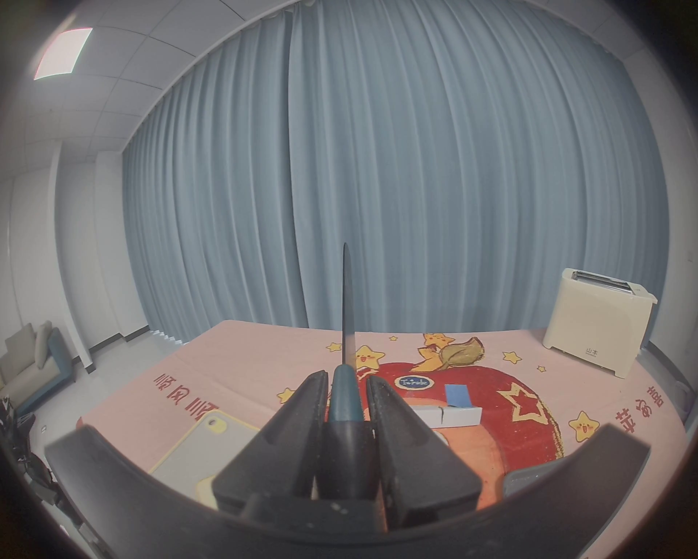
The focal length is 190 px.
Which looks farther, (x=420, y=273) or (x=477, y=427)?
(x=420, y=273)

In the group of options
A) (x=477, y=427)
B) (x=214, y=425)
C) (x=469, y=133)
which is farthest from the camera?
(x=469, y=133)

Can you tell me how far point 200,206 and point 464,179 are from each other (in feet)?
5.292

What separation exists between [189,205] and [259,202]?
2.431ft

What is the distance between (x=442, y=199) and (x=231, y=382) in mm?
937

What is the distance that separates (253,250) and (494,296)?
1.349 metres

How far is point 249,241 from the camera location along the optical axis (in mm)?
1060

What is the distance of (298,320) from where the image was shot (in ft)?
3.531

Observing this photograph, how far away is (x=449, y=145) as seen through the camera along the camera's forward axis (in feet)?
2.099

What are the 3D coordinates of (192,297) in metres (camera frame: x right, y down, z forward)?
(-1.405, 0.164, 1.388)

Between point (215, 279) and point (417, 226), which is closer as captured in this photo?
point (417, 226)

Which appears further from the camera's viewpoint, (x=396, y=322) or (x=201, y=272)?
(x=201, y=272)

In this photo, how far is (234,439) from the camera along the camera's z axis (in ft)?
0.635

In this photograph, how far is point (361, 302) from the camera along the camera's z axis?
39.45 inches

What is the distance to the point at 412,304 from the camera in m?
0.904

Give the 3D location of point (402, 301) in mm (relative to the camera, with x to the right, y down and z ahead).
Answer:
(268, 111, 913)

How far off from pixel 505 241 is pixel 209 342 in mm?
1172

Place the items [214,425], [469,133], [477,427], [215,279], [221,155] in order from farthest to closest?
[215,279]
[221,155]
[469,133]
[214,425]
[477,427]

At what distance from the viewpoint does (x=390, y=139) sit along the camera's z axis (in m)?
0.709

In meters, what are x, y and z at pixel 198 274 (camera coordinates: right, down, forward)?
(-1.216, -0.040, 1.281)

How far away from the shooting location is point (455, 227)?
74.5 cm

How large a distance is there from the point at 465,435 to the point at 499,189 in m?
0.893

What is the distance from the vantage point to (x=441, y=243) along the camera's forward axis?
0.782 m
